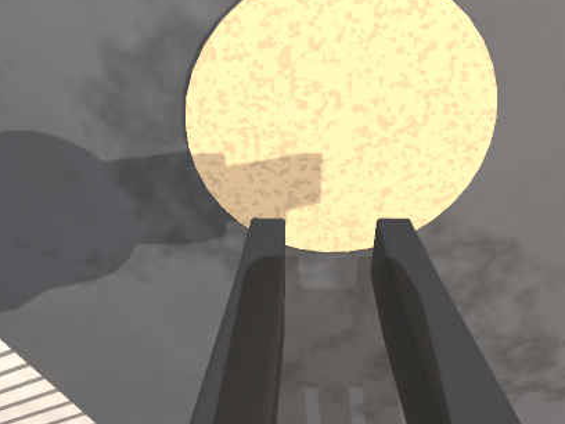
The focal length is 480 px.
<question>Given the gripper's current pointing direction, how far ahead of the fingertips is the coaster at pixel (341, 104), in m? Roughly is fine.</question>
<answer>0.04 meters</answer>
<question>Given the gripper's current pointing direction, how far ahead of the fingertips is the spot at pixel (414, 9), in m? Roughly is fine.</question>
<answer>0.04 meters</answer>
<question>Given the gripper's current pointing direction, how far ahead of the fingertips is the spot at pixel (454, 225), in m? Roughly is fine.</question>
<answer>0.05 meters</answer>
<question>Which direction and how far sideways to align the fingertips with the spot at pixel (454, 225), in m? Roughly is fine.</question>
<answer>right by 0.05 meters</answer>
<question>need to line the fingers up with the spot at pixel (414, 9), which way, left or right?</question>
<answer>right</answer>
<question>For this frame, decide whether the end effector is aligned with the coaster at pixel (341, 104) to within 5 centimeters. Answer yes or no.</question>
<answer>yes</answer>
